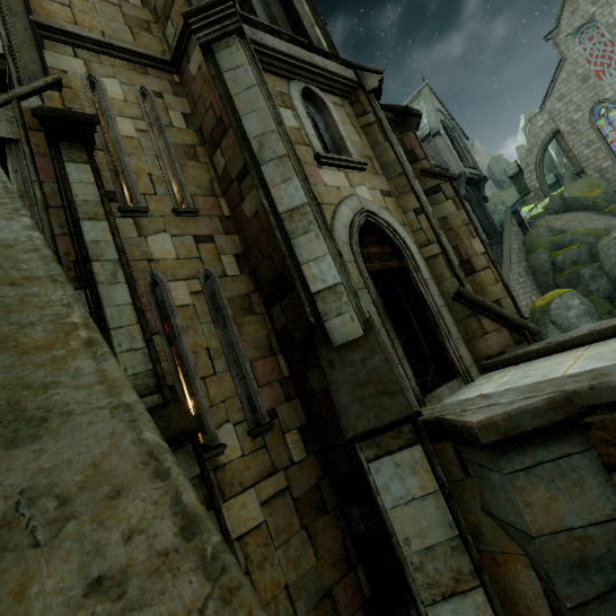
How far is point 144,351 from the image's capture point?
5195 mm

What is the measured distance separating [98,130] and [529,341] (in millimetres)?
9341

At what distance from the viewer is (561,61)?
28.7m

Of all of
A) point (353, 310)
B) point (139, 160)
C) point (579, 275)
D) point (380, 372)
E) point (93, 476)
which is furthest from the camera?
point (579, 275)

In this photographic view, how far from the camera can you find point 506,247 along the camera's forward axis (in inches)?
919

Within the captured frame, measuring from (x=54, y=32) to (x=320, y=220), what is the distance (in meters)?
6.35

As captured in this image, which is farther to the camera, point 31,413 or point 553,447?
point 553,447

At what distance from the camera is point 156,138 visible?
25.4ft

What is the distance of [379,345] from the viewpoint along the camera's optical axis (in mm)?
4975

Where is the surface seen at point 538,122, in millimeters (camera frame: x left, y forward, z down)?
(-20153, 30335, -16189)

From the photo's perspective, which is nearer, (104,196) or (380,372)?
(380,372)

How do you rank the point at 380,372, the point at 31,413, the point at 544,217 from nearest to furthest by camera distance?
1. the point at 31,413
2. the point at 380,372
3. the point at 544,217

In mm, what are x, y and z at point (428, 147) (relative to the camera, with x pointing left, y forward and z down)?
(-10010, 29236, -13335)

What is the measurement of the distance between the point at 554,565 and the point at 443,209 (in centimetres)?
861

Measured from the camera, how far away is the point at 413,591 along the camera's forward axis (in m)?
4.13

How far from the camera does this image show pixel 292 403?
6807 mm

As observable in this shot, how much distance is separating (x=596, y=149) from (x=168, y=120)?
34.1 metres

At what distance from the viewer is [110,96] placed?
7.15m

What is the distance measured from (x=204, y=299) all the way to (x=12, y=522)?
19.7 ft

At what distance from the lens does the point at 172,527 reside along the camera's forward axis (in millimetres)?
812

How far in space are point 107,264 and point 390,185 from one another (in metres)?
6.14

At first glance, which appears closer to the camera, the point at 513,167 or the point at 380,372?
the point at 380,372

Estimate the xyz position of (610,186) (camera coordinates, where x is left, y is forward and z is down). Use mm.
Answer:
(-24125, 27553, -9662)
